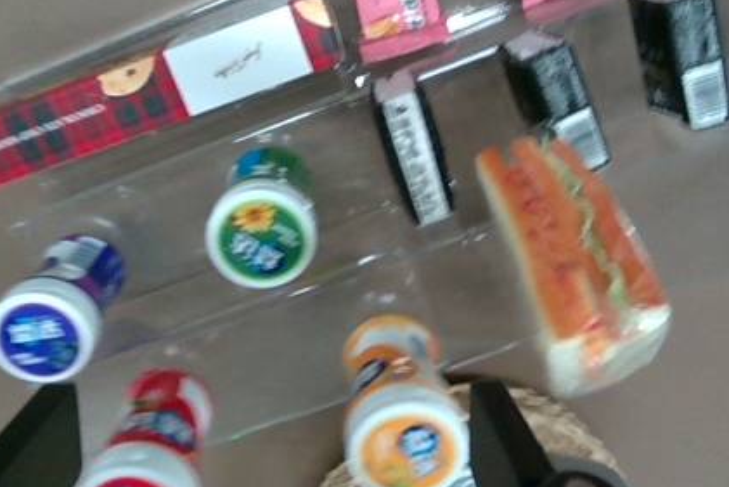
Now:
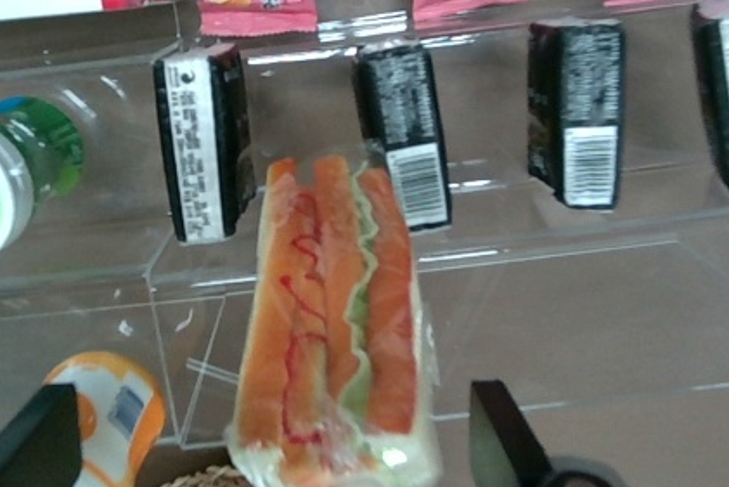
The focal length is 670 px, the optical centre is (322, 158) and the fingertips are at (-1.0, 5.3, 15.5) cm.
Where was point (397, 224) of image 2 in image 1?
[591, 175]
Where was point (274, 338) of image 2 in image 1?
[543, 272]
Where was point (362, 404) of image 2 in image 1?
[624, 295]
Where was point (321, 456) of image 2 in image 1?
[603, 335]
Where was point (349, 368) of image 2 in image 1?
[602, 277]
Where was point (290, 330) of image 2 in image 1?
[550, 264]
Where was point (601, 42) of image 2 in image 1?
[697, 4]
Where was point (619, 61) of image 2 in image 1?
[713, 14]
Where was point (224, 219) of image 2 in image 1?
[447, 201]
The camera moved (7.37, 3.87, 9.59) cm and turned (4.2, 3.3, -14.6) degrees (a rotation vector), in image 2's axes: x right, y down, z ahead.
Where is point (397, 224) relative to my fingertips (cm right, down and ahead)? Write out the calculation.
Match in image 1: (591, 175)
Lens distortion: small
Corrected for the turn = (591, 175) rotated by (-4.2, -3.3, 14.6) degrees = (531, 285)
Parallax in x = 531 - 397 = 134 px
Pixels from centre = 531 - 322 = 209 px
Depth = (focal length * move right - pixels from centre * move ahead) / parallax = (670 * 7.37 - 209 * 9.59) / 134 = (4937.9 - 2004.31) / 134 = 2933.59 / 134 = 21.9 cm
Right of the camera = (x - centre x) * depth / focal length = (397 - 322) * 21.9 / 670 = 2.5 cm
Down from the camera = (y - centre y) * depth / focal length = (224 - 158) * 21.9 / 670 = 2.2 cm
From the fingertips = (right, down, depth) - fingertips = (2.5, 2.2, 21.9) - (-1.0, 5.3, 15.5) = (3.5, -3.1, 6.4) cm
Is that point where the fingertips would close? no
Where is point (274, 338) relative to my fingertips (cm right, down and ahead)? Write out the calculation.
Match in image 1: (543, 272)
Lens distortion: small
Corrected for the turn = (543, 272) rotated by (-4.2, -3.3, 14.6) degrees = (463, 368)
Parallax in x = 463 - 274 = 189 px
Pixels from centre = 463 - 322 = 141 px
Depth = (focal length * move right - pixels from centre * move ahead) / parallax = (670 * 7.37 - 141 * 9.59) / 189 = (4937.9 - 1352.19) / 189 = 3585.71 / 189 = 19.0 cm
Right of the camera = (x - centre x) * depth / focal length = (274 - 322) * 19.0 / 670 = -1.4 cm
Down from the camera = (y - centre y) * depth / focal length = (338 - 158) * 19.0 / 670 = 5.1 cm
From the fingertips = (right, down, depth) - fingertips = (-1.4, 5.1, 19.0) - (-1.0, 5.3, 15.5) = (-0.4, -0.2, 3.5) cm
Is that point where the fingertips would close? no
